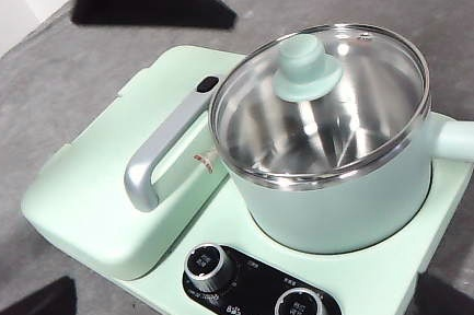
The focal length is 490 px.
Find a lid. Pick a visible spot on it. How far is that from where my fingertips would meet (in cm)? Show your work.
Where the fingertips would meet: at (249, 290), depth ≈ 12.3 cm
Lid: at (325, 103), depth ≈ 34.9 cm
Ahead = object depth − fingertip depth = 34.9 − 12.3 = 22.6 cm
Right of the fingertips ≈ 5.6 cm
Down from the fingertips ≈ -7.9 cm
Straight-line distance = √(ahead² + right² + down²) = √(22.6² + 5.6² + (-7.9)²) = 24.6 cm
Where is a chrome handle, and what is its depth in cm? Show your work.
Position in the image: (142, 195)
Edges: (132, 204), (188, 94)
Size in the image = √((188 − 132)² + (204 − 94)²) = 123 px
True size ≈ 10.6 cm
Depth = focal length × true size ÷ size in the image = 490 × 10.6 ÷ 123 = 42.2 cm
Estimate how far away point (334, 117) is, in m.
0.350
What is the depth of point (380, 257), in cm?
35.5
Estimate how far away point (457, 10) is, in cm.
58.8
